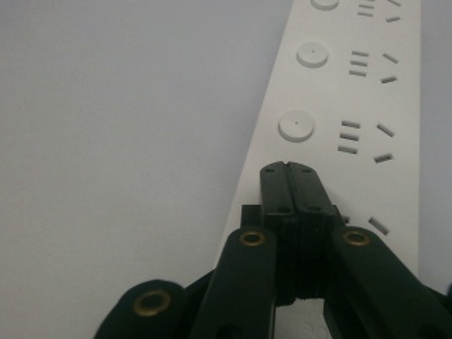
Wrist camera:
the power strip located at (338, 125)–the round button located at (295, 123) distance: 1.9 centimeters.
the round button located at (295, 123) grip opening: 1.5 centimeters.
